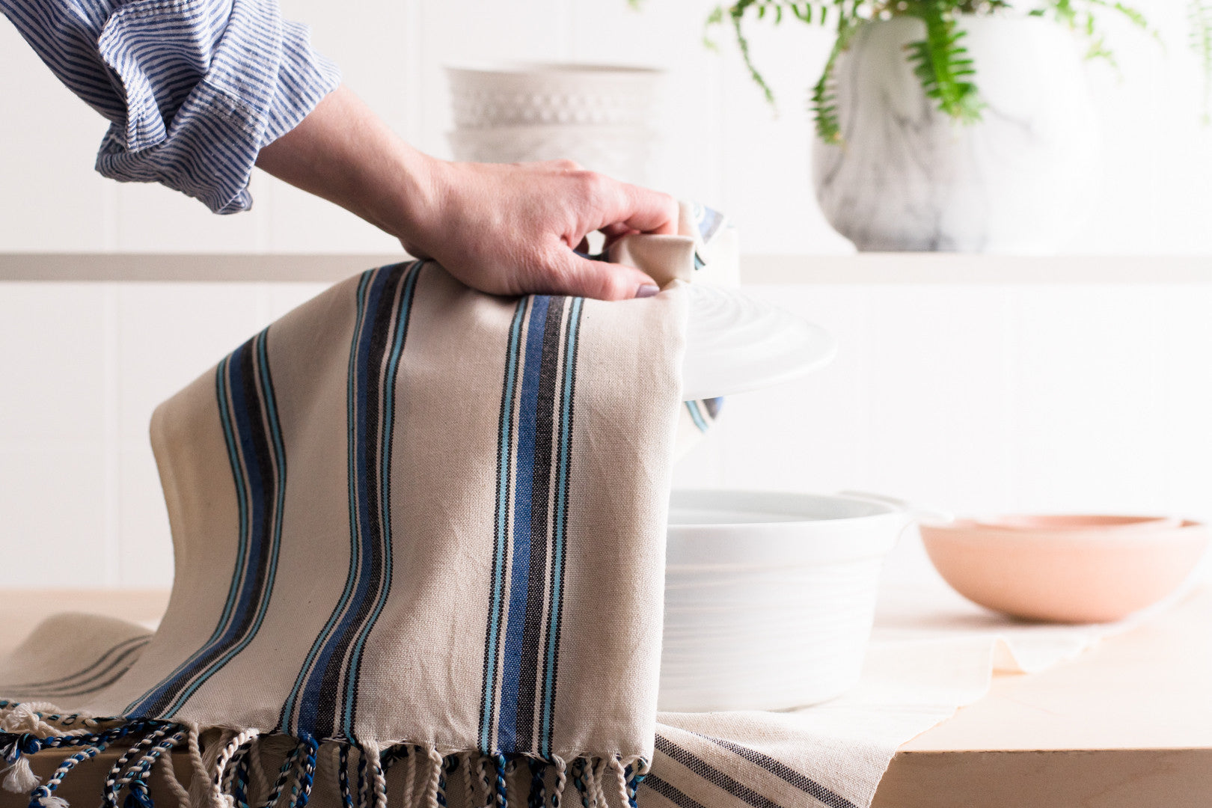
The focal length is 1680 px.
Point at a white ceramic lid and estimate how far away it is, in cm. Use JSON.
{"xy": [746, 344], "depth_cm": 87.4}
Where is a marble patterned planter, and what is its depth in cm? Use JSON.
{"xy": [955, 160], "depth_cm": 120.6}
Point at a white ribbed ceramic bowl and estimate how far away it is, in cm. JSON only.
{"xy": [770, 596], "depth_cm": 87.3}
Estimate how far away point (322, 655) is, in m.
0.802
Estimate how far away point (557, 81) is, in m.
1.167
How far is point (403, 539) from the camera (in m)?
0.824
